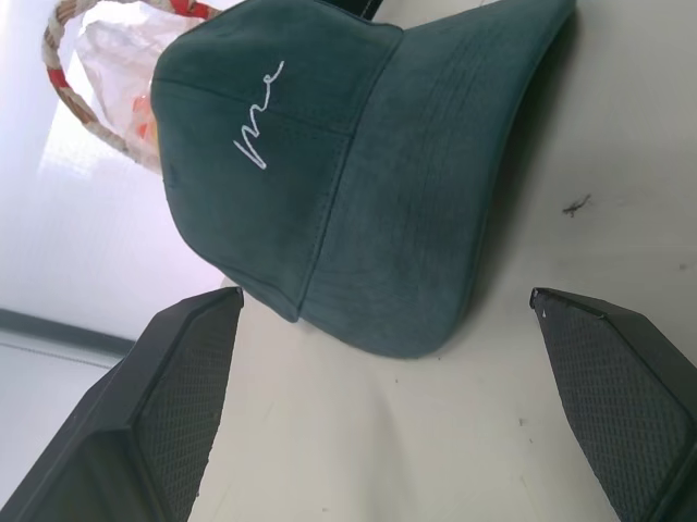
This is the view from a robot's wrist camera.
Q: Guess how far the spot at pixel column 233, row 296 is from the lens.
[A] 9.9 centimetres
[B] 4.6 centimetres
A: A
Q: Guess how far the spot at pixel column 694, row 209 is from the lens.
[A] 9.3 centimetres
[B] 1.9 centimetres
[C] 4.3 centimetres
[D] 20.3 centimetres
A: A
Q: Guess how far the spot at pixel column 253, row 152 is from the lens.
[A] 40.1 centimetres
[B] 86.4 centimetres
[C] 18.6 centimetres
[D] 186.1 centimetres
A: C
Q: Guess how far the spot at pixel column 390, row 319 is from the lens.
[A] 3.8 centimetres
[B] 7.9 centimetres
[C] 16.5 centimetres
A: C
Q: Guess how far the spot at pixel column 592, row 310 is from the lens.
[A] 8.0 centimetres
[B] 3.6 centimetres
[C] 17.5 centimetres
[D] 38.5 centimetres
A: A
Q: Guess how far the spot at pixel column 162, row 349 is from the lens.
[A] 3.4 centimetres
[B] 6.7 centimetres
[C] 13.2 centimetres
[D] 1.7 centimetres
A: B
